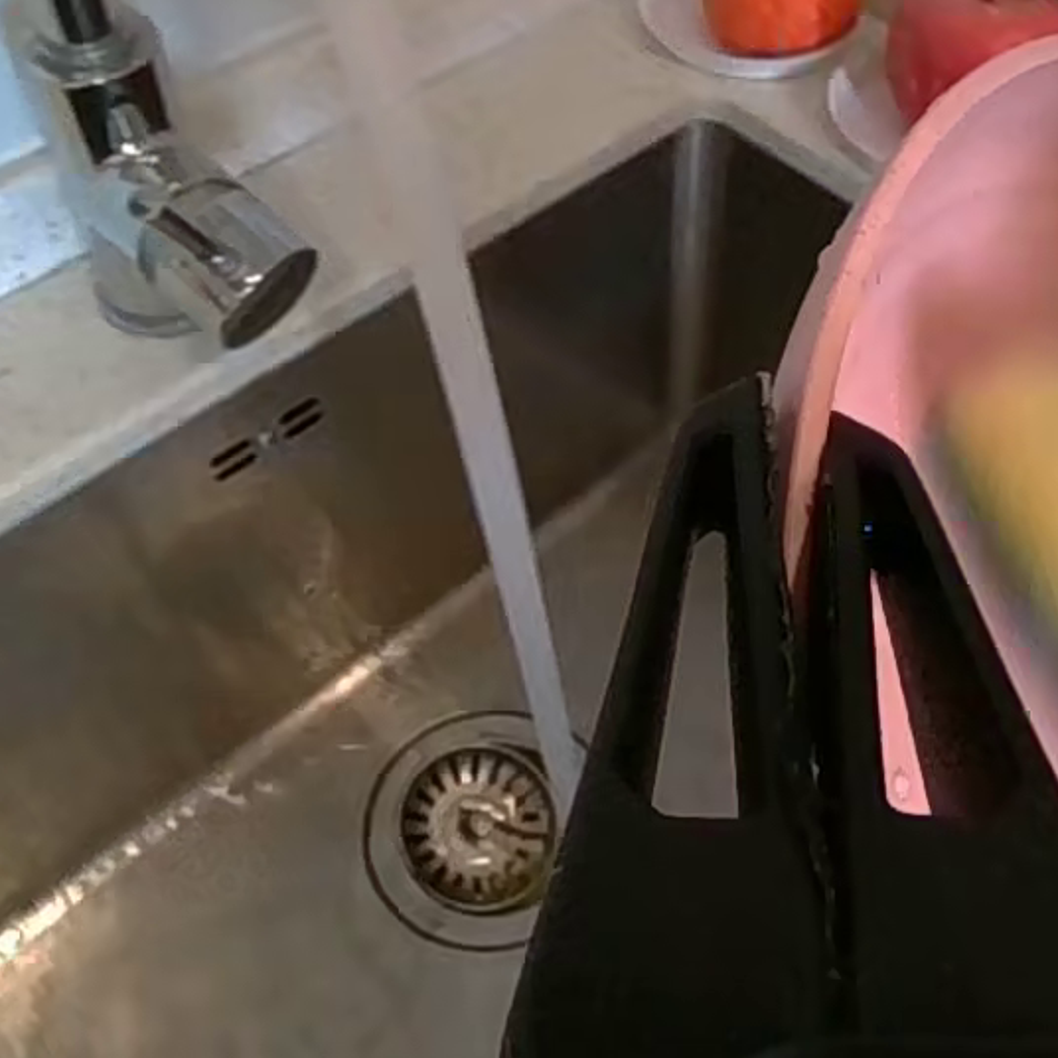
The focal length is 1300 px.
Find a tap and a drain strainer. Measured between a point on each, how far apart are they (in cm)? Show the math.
Tap: pixel (200, 263), depth ≈ 41.4 cm
Drain strainer: pixel (462, 826), depth ≈ 63.1 cm
Gap across the image ≈ 24.1 cm
Depth gap = 63.1 - 41.4 = 21.7 cm
Distance = √(gap across the image² + depth gap²) = √(24.1² + 21.7²) = 32.4 cm
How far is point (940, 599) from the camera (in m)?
0.10
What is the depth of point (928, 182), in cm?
15.5
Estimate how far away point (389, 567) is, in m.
0.64
